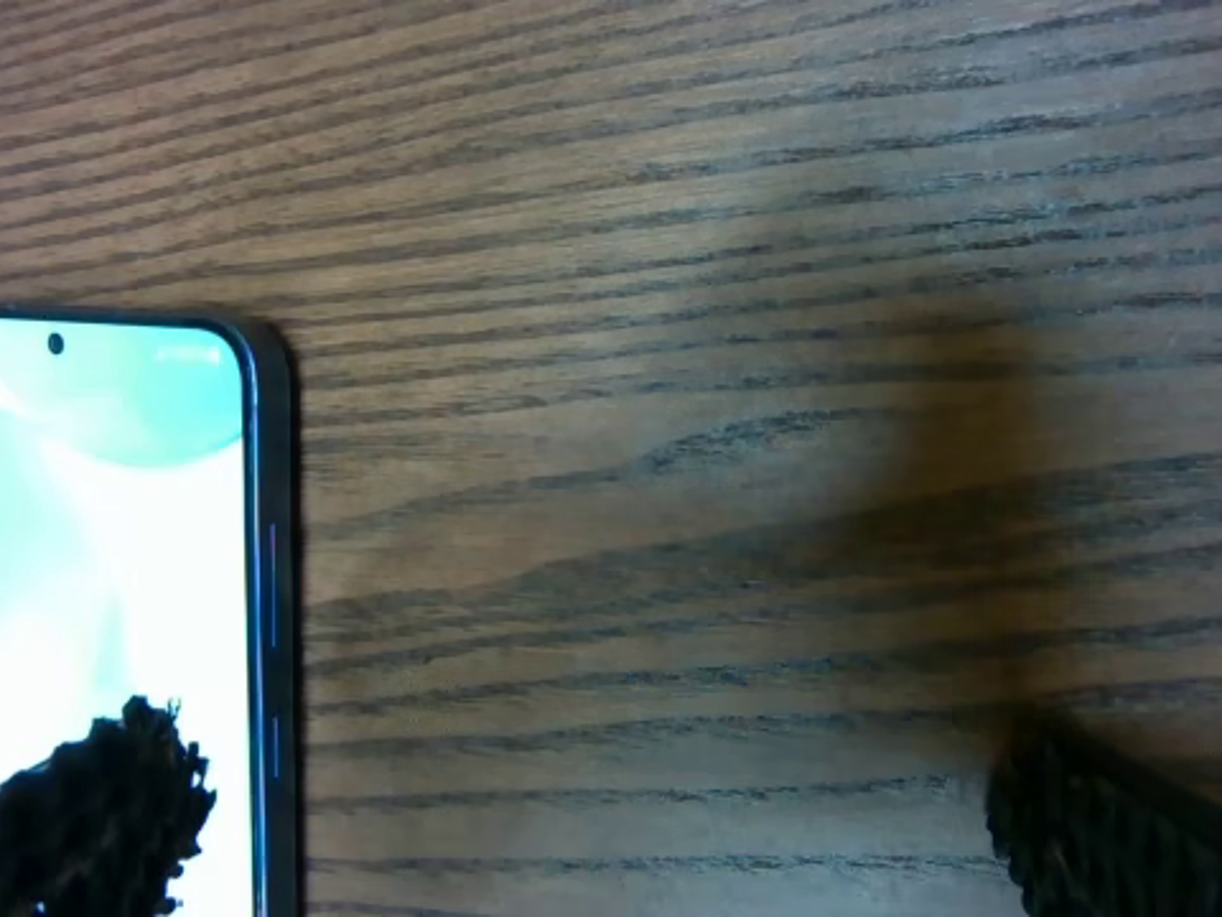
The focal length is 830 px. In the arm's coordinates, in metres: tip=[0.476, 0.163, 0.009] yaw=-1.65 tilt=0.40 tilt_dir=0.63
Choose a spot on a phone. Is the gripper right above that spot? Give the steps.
Phone: pixel (98, 421)
Spot straight below the gripper: (652, 699)
Gap right in the image ~ -0.085 m
Gap up in the image ~ 0.035 m
Image right, in the arm's axes = (cos(yaw), sin(yaw)) = (cos(-1.65), sin(-1.65)) = (-0.079, -0.997)
Image up, in the arm's axes = (-sin(yaw), cos(yaw)) = (0.997, -0.079)
Move = gap right * image right + gap up * image up = -0.085 * (-0.079, -0.997) + 0.035 * (0.997, -0.079) = (0.042, 0.082) m
Goal = tip + move = (0.476, 0.163) + (0.042, 0.082) = (0.518, 0.245) m
Distance to move = sqrt(0.042**2 + 0.082**2) = 0.092 m
Lined up (within 0.02 m)? 0.092 >= 0.02, so no
